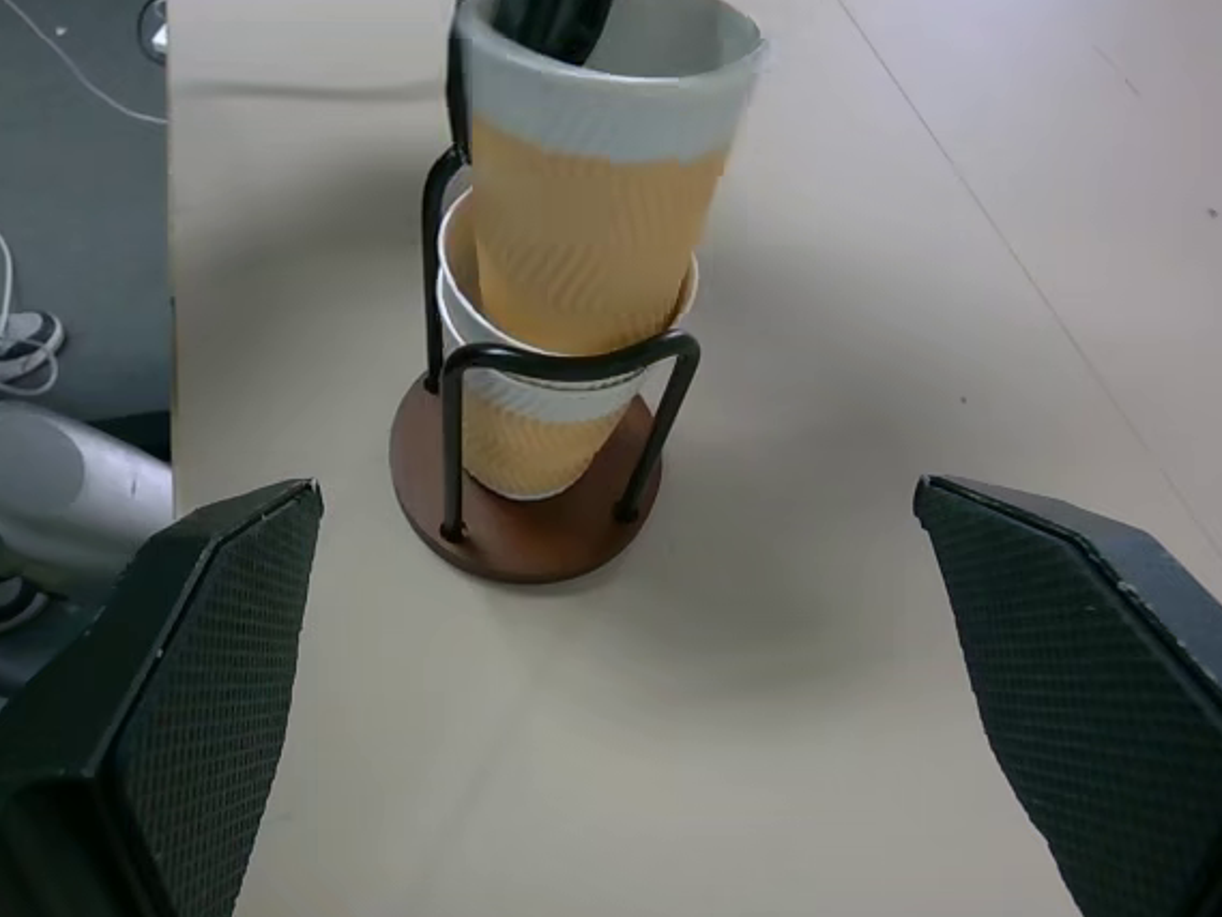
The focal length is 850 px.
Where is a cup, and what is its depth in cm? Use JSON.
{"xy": [595, 157], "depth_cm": 17.8}
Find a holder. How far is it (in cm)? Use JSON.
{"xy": [553, 540], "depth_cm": 31.3}
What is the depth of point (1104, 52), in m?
0.529
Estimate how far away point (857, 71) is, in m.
0.493
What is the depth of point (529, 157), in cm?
18.3
